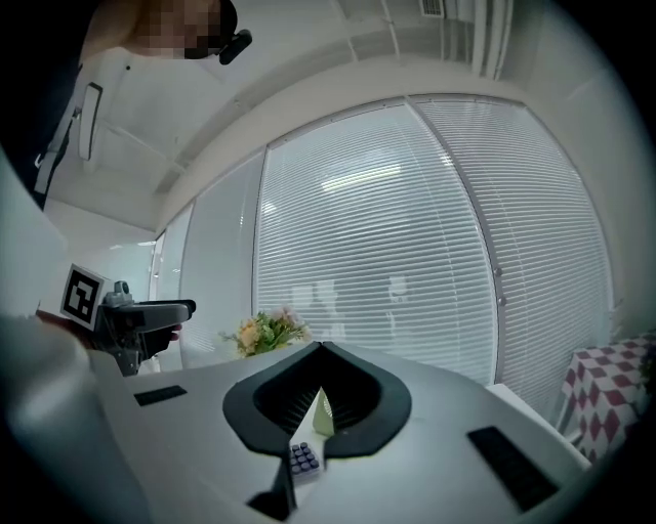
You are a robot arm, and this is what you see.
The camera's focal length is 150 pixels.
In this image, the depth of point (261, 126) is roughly 1008 mm.
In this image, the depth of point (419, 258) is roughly 504 mm.
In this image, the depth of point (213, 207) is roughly 1060 mm.
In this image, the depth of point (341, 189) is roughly 657 mm.
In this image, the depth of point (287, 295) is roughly 678 mm.
